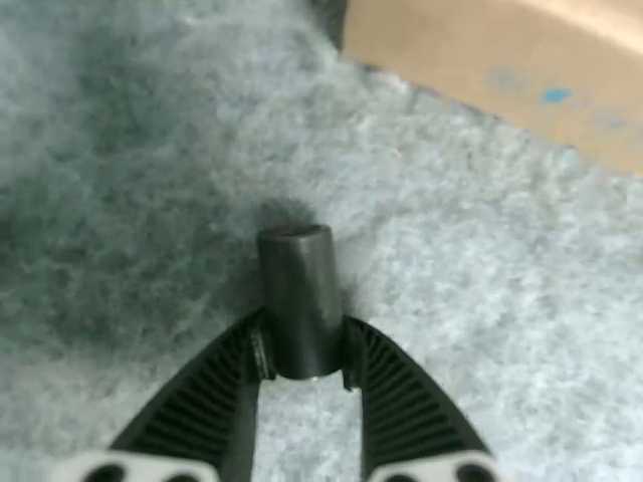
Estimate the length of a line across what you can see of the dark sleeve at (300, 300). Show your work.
Real size: about 1.8 cm
Endpoints: (267, 306), (340, 295)
Size in the image = sqrt((340 - 267)^2 + (306 - 295)^2) = 74 px
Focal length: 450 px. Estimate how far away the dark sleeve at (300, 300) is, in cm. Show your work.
Depth = focal length * real size / size in the image = 450 * 1.8 / 74 = 10.9 cm
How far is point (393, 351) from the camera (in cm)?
10.5
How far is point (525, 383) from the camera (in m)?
0.125
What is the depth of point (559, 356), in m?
0.125
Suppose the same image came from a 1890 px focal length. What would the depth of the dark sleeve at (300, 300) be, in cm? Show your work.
Depth = focal length * real size / size in the image = 1890 * 1.8 / 74 = 46.0 cm
